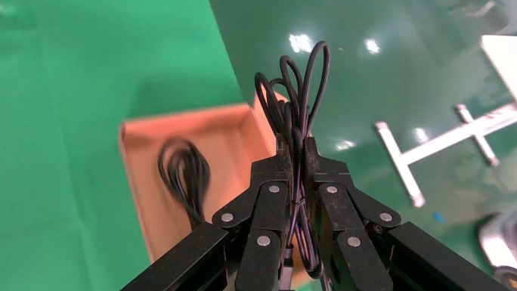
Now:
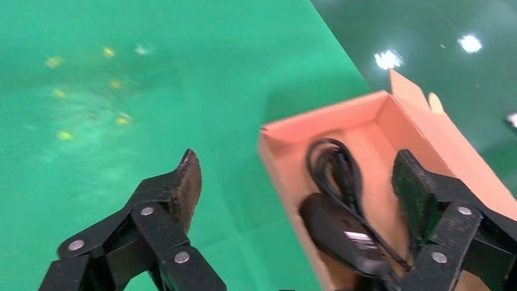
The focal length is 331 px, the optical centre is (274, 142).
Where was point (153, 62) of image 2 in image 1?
[12, 23]
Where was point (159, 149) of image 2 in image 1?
[4, 126]
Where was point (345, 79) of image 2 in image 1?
[218, 81]
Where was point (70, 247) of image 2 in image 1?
on the gripper
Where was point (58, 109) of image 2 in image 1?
out of view
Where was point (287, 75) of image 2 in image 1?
[165, 65]
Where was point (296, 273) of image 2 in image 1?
[131, 258]
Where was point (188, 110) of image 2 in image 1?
[47, 87]
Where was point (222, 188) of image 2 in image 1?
[71, 174]
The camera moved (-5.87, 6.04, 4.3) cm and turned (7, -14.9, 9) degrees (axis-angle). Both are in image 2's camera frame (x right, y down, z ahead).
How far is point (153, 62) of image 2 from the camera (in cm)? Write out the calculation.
In image 1: (12, 23)
Lens distortion: small
Corrected for the turn = (12, 23) rotated by (-7, 14.9, -9) degrees = (126, 110)
Disparity in y = 110 - 62 = 48 px
Pixels from centre = 110 - 142 = -32 px
Depth = (focal length · move down - pixels from centre · move ahead) / disparity = (331 · 6.04 - (-32) · 4.3) / 48 = (1999.24 - (-137.6)) / 48 = 2136.84 / 48 = 44.5 cm
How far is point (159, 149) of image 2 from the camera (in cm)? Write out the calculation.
In image 1: (4, 126)
Lens distortion: small
Corrected for the turn = (4, 126) rotated by (-7, 14.9, -9) degrees = (126, 196)
Disparity in y = 196 - 149 = 47 px
Pixels from centre = 196 - 142 = 54 px
Depth = (focal length · move down - pixels from centre · move ahead) / disparity = (331 · 6.04 - 54 · 4.3) / 47 = (1999.24 - 232.2) / 47 = 1767.04 / 47 = 37.6 cm
